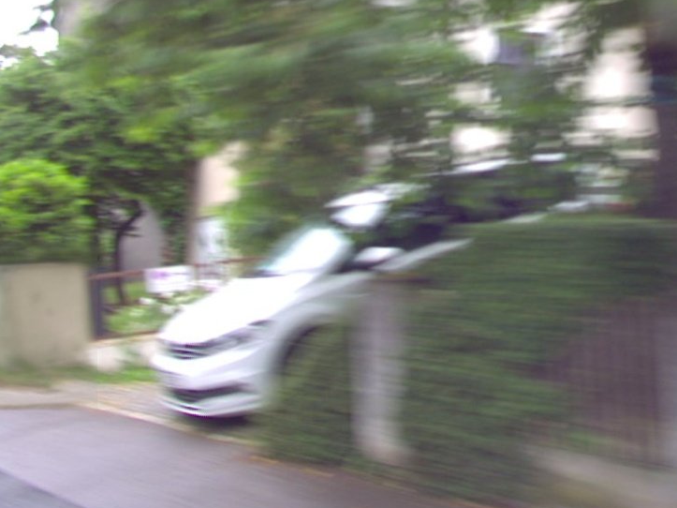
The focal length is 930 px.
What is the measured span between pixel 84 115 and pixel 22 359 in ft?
30.2

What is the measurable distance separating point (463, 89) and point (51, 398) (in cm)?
624

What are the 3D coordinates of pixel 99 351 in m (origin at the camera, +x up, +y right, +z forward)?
(-0.99, -2.45, 10.53)

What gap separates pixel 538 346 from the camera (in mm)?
4312

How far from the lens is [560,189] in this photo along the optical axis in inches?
299

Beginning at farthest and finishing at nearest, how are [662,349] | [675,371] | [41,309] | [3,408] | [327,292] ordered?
1. [41,309]
2. [3,408]
3. [327,292]
4. [675,371]
5. [662,349]

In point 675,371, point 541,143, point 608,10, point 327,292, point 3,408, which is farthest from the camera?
point 3,408

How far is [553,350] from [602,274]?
44 centimetres

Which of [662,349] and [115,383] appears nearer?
[662,349]

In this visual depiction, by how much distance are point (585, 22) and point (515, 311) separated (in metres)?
1.51

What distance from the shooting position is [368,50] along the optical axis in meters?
4.29

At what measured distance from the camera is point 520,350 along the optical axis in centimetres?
443

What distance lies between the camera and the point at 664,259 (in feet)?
13.9

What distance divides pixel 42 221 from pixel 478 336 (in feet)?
28.0

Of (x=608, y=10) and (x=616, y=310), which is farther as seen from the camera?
(x=616, y=310)

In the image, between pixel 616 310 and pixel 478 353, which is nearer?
pixel 616 310

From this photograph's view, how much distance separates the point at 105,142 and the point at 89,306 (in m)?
7.13

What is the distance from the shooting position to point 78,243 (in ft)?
41.0

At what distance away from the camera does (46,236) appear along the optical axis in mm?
12506

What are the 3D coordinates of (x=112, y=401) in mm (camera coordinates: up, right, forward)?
(-1371, -2096, 9542)

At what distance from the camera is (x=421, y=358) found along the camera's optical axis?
5078 millimetres

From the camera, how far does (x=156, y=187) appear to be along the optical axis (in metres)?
22.3

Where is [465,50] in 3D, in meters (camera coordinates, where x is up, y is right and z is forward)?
(1.10, 0.71, 5.12)
